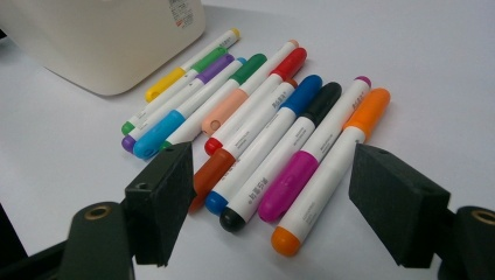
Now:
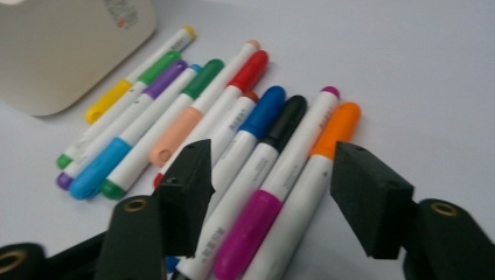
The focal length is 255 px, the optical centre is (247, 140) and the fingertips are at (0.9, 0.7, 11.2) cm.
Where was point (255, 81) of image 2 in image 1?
[294, 71]
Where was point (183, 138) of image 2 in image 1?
[232, 112]
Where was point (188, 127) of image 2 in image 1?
[236, 104]
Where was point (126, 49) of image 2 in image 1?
[180, 45]
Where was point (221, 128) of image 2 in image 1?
[265, 106]
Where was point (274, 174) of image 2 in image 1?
[313, 139]
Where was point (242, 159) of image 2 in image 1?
[283, 128]
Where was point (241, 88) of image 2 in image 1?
[282, 76]
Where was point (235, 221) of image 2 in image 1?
[277, 174]
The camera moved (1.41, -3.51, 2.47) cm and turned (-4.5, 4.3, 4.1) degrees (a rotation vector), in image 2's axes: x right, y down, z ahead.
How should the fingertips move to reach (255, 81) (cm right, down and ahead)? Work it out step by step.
Match in image 1: (294, 71)
Lens distortion: small
With the camera's turn undone = (294, 71) rotated by (4.5, -4.3, -4.1) degrees = (270, 47)
Shift in y = 47 - 81 = -34 px
Pixels from centre = 47 - 140 = -93 px
Depth = (focal length × move down - pixels from centre × move ahead) / shift = (255 × (-3.51) - (-93) × 2.47) / (-34) = (-895.05 - (-229.71)) / (-34) = -665.34 / (-34) = 19.6 cm
Right of the camera = (x - centre x) × depth / focal length = (255 - 247) × 19.6 / 255 = 0.6 cm
Down from the camera = (y - centre y) × depth / focal length = (81 - 140) × 19.6 / 255 = -4.5 cm
From the fingertips = (right, down, depth) - fingertips = (0.6, -4.5, 19.6) - (0.9, 0.7, 11.2) = (-0.3, -5.2, 8.4) cm
Between the fingers? no
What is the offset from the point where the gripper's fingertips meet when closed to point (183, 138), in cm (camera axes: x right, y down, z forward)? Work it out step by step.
Match in image 1: (232, 112)
Lens distortion: small
With the camera's turn undone = (232, 112) rotated by (4.5, -4.3, -4.1) degrees = (210, 93)
Shift in y = 93 - 138 = -45 px
Pixels from centre = 93 - 140 = -47 px
Depth = (focal length × move down - pixels from centre × move ahead) / shift = (255 × (-3.51) - (-47) × 2.47) / (-45) = (-895.05 - (-116.09)) / (-45) = -778.96 / (-45) = 17.3 cm
Right of the camera = (x - centre x) × depth / focal length = (183 - 247) × 17.3 / 255 = -4.3 cm
Down from the camera = (y - centre y) × depth / focal length = (138 - 140) × 17.3 / 255 = -0.1 cm
From the fingertips = (right, down, depth) - fingertips = (-4.3, -0.1, 17.3) - (0.9, 0.7, 11.2) = (-5.2, -0.8, 6.1) cm
Between the fingers? no
